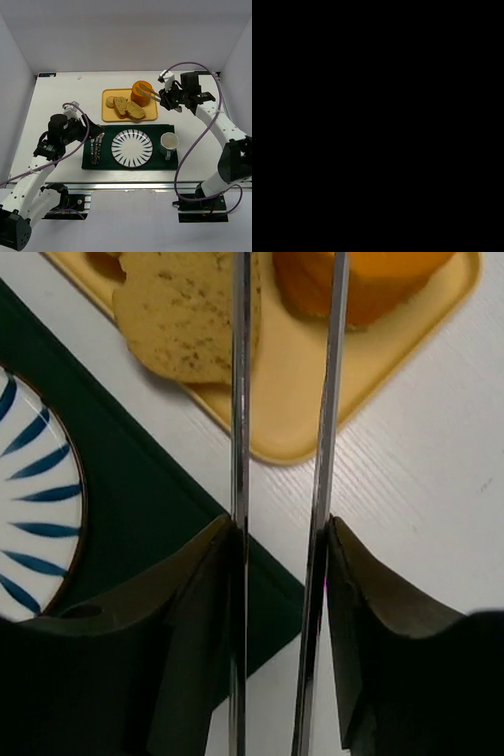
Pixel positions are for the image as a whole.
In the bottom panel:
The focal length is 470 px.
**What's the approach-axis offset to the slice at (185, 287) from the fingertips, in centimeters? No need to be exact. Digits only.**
18

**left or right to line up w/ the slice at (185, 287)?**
left

